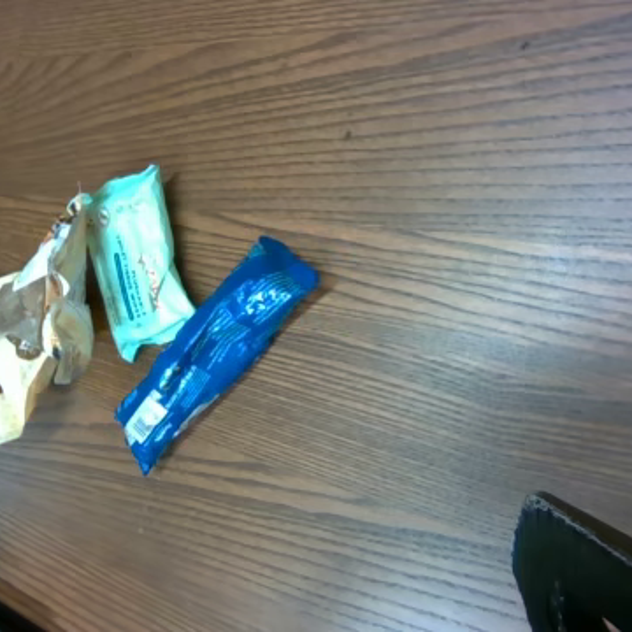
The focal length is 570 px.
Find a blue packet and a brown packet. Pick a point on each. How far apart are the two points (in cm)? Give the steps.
Blue packet: at (227, 334), depth: about 35.4 cm
Brown packet: at (20, 315), depth: about 40.8 cm
Difference across the image: about 15.0 cm
Depth difference = 40.8 - 35.4 = 5.4 cm
Total distance = sqrt(difference across the image^2 + depth difference^2) = sqrt(15.0^2 + 5.4^2) = 15.9 cm
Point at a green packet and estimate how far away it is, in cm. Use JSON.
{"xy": [148, 306], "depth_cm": 40.2}
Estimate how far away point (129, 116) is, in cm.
44.8
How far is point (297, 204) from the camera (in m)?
0.37
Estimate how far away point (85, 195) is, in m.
0.42
